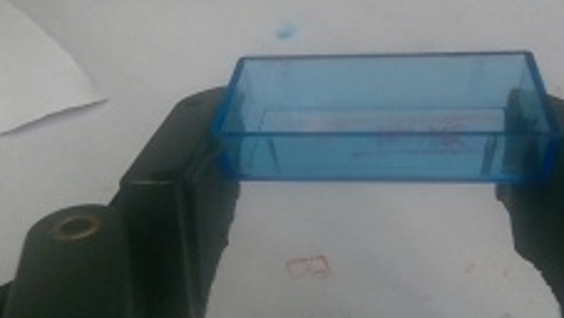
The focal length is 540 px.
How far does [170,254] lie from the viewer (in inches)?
3.06

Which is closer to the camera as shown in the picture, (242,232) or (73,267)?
(73,267)

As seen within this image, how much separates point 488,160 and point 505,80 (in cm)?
2.3

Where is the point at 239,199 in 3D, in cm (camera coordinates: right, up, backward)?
(-1.3, -1.3, -17.7)

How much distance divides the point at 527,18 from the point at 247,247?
211 millimetres

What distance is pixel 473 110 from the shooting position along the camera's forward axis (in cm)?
10.3

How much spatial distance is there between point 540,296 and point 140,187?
155mm

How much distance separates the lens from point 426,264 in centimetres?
17.8

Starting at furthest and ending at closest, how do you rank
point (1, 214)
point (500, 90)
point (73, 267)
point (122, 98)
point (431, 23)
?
point (431, 23) → point (122, 98) → point (1, 214) → point (500, 90) → point (73, 267)

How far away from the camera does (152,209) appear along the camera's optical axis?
2.97 inches

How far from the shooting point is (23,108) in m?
0.177

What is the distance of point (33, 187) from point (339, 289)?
0.095 meters

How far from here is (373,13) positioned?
250 mm

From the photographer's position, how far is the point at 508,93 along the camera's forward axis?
0.323 feet

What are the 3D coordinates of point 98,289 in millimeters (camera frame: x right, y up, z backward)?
(-19, -14, -61)

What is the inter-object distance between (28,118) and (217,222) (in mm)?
113

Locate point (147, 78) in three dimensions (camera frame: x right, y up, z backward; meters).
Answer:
(-0.048, 0.029, -0.197)

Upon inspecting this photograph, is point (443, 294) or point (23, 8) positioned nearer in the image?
point (443, 294)

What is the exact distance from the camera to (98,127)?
18.1 cm

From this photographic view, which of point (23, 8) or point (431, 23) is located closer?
point (23, 8)

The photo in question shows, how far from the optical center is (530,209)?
0.089 metres

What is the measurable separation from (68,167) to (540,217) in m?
0.136

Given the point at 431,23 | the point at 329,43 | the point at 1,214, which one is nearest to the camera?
the point at 1,214
